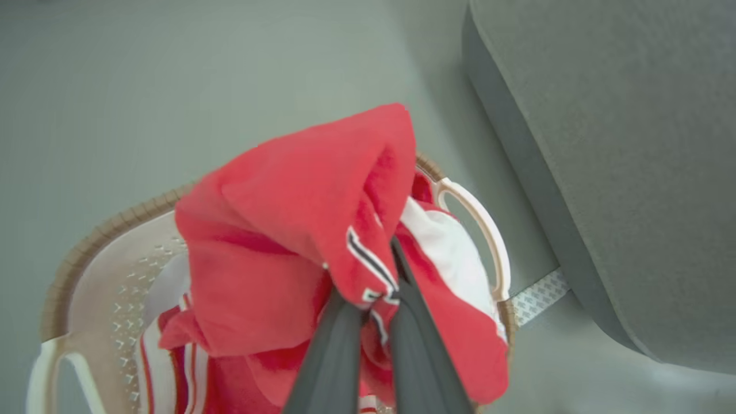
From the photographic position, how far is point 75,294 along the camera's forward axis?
0.544ft

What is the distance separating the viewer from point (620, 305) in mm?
313

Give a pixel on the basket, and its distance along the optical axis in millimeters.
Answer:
(103, 236), 168 millimeters

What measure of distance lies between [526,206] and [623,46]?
0.806 feet

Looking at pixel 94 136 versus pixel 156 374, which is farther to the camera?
pixel 94 136

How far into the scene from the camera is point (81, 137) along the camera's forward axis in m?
0.30

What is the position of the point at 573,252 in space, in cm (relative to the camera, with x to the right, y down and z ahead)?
(26.4, 4.3, 35.5)

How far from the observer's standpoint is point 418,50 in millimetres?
477

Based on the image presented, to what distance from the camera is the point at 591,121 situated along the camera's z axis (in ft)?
0.91

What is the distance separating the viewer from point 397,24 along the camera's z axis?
48.1 centimetres

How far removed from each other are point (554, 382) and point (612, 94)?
37.8 cm

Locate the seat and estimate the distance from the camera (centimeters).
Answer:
(633, 143), 25.3 centimeters

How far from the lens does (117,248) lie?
18.0 centimetres

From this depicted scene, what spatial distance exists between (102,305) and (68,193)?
0.20 metres

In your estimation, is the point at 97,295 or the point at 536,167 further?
the point at 536,167

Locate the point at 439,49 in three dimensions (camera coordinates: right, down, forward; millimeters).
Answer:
(124, -300, 488)

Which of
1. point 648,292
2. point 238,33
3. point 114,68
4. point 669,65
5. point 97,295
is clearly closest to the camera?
point 97,295

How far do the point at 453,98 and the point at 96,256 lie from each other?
488mm

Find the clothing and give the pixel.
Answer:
[299, 190]

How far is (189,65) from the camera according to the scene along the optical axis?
1.183ft
